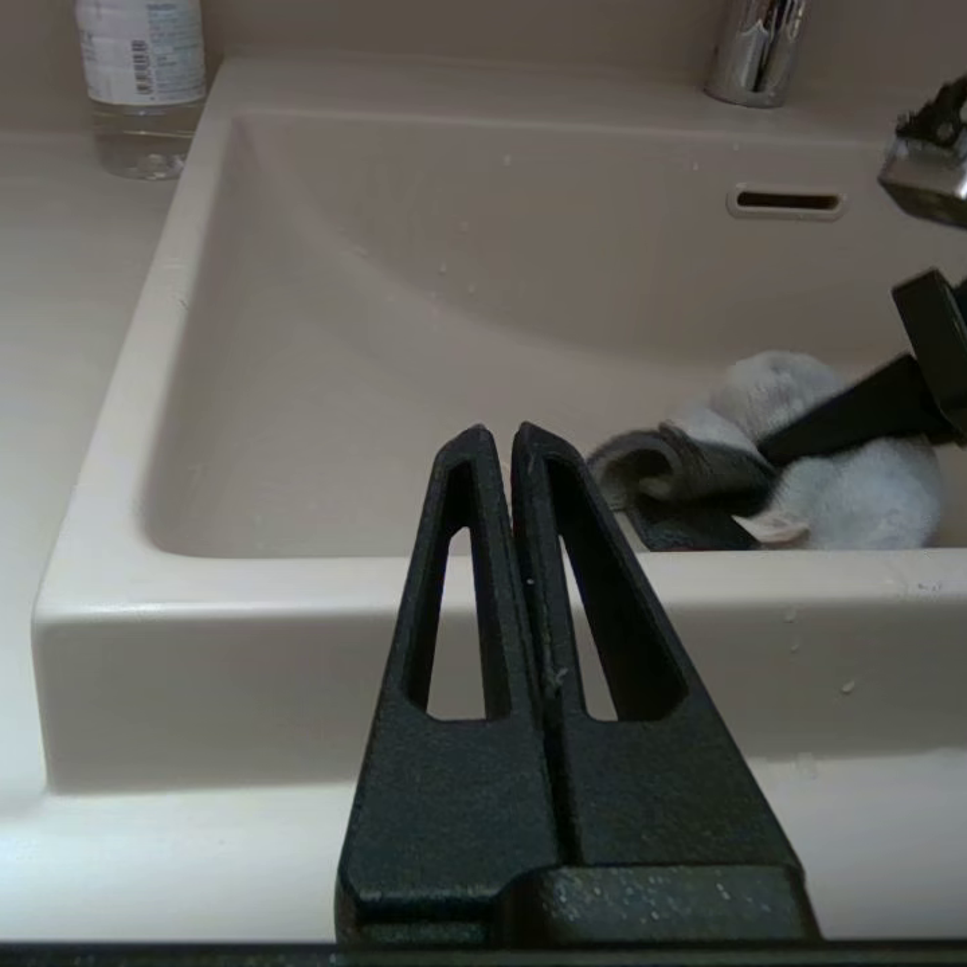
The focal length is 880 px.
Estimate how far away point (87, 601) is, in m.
0.171
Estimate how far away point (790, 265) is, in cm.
49.8
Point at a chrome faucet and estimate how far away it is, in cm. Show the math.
Position in the image: (743, 71)
Edges: (718, 39), (795, 57)
Size in pixels = √((795 − 718)² + (57 − 39)²) = 79 px
True size ≈ 4.5 cm
Depth = focal length × true size / size in pixels = 880 × 4.5 / 79 = 50.1 cm
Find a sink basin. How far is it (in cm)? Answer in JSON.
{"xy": [498, 250], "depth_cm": 47.7}
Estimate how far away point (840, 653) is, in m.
0.197
